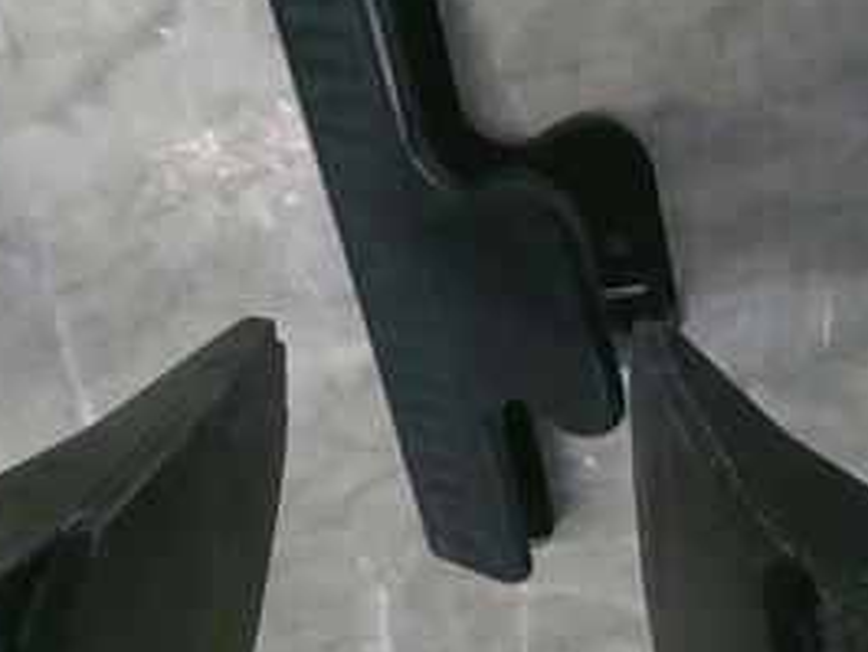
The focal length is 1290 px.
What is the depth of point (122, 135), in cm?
18.4
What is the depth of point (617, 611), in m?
0.20
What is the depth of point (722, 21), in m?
0.15
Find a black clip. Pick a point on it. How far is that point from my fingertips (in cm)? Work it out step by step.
Where the fingertips would meet: pixel (453, 343), depth: about 14.9 cm
Black clip: pixel (499, 257), depth: about 15.8 cm
Ahead = object depth - fingertip depth = 15.8 - 14.9 = 0.9 cm
Right of the fingertips: about 0.5 cm
Down from the fingertips: about -0.9 cm
Straight-line distance = sqrt(ahead^2 + right^2 + down^2) = sqrt(0.9^2 + 0.5^2 + (-0.9)^2) = 1.4 cm
